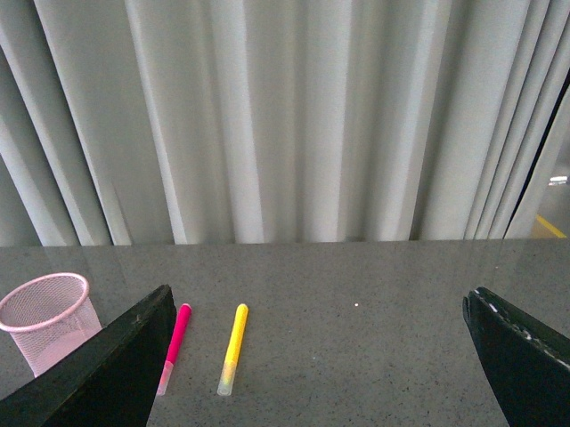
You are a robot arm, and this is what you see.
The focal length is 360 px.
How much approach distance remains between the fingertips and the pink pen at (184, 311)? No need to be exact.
11 inches.

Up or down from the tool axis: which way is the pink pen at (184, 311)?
Down.

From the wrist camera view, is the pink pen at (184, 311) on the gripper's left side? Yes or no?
Yes.

